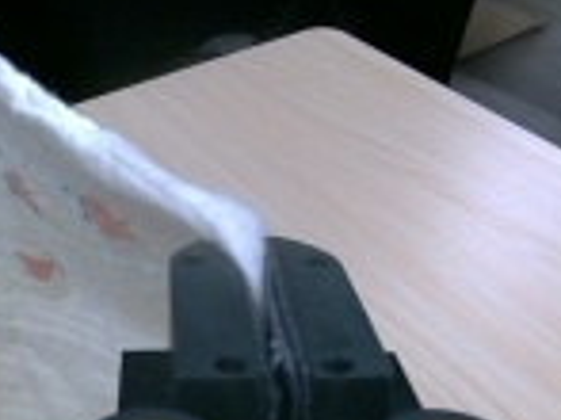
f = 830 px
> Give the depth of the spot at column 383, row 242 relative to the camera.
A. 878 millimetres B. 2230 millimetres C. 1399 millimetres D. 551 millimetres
D. 551 millimetres
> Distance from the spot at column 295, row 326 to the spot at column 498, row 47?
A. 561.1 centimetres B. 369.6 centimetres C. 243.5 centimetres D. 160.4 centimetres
C. 243.5 centimetres
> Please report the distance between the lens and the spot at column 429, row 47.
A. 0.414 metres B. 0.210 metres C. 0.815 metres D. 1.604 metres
D. 1.604 metres
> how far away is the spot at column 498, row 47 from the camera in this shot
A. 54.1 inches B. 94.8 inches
B. 94.8 inches
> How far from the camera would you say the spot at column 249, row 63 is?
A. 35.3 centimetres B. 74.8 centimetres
B. 74.8 centimetres
